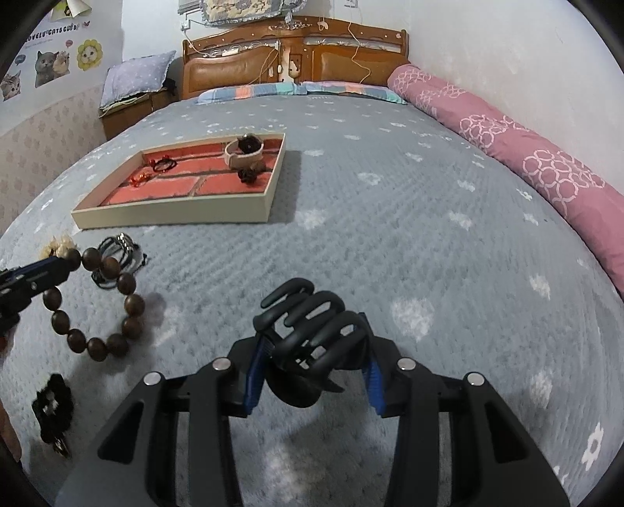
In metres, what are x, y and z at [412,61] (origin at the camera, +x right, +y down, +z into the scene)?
(0.760, -1.482, 1.263)

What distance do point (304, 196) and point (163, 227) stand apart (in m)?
0.178

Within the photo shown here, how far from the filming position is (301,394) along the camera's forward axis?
92 mm

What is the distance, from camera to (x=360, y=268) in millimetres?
207

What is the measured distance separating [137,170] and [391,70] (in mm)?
1763

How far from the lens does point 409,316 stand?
0.170m

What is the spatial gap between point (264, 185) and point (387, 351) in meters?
0.281

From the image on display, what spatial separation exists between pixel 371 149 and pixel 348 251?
31.1 cm

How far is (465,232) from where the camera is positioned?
24.9cm

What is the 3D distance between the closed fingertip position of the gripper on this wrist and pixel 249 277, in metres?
0.091

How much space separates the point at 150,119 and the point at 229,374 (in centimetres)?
143.9

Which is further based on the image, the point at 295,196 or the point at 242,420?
the point at 295,196

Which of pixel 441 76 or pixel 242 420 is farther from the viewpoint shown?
pixel 441 76

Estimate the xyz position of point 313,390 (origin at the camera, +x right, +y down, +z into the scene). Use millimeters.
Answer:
(0, 59, 94)

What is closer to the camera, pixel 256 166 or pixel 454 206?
pixel 454 206

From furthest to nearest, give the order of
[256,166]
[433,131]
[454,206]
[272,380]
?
1. [433,131]
2. [256,166]
3. [454,206]
4. [272,380]

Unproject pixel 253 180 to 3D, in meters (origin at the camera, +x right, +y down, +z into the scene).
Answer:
(-0.081, -0.103, 0.309)

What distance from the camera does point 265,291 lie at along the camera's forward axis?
189 mm

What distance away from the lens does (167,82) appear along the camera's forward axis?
1260 mm

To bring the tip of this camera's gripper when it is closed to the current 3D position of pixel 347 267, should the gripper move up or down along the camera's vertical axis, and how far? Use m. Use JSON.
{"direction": "up", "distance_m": 0.027}

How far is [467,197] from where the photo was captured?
12.40 inches

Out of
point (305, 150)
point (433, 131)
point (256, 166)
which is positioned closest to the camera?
point (256, 166)

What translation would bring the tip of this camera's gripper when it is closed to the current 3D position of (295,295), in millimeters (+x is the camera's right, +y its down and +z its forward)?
(-8, -21, -34)

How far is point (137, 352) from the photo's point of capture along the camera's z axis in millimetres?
139

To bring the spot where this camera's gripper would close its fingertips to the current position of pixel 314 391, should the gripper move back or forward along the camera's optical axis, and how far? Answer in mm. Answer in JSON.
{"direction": "back", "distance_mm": 34}

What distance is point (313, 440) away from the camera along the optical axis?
0.107 metres

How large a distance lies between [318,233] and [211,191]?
0.558 feet
